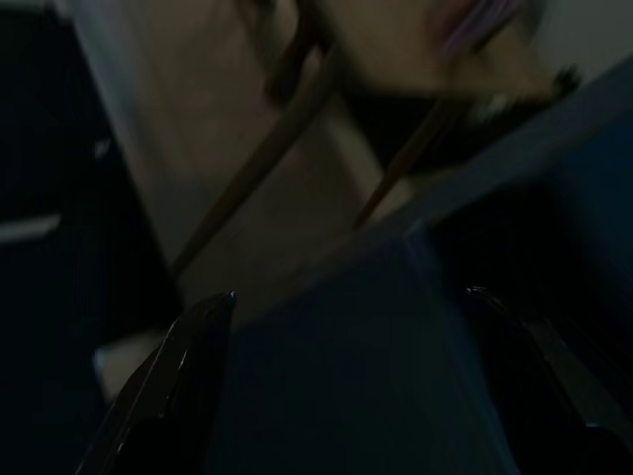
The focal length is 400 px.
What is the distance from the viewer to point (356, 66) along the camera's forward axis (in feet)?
1.555

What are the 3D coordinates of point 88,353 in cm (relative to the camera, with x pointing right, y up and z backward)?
(-48.1, -25.9, -84.3)

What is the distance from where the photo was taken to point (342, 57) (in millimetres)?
482

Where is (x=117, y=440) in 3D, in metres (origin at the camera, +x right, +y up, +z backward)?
(-0.031, -0.033, -0.062)

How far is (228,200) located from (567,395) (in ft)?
2.349

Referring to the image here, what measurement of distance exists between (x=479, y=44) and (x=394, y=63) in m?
0.183

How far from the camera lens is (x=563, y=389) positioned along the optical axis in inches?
2.72

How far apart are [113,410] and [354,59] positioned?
475 mm

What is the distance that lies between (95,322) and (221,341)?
0.910 meters

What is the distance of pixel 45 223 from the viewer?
886 millimetres

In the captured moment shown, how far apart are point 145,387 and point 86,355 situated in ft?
3.029

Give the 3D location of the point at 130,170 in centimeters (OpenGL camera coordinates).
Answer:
(-48.7, 15.8, -104.8)

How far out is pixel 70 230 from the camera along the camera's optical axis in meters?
0.906

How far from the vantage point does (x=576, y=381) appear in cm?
7.0

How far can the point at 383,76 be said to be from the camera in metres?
0.487

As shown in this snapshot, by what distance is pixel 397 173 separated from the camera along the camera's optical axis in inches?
41.66

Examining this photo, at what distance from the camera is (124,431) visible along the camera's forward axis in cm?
6.3
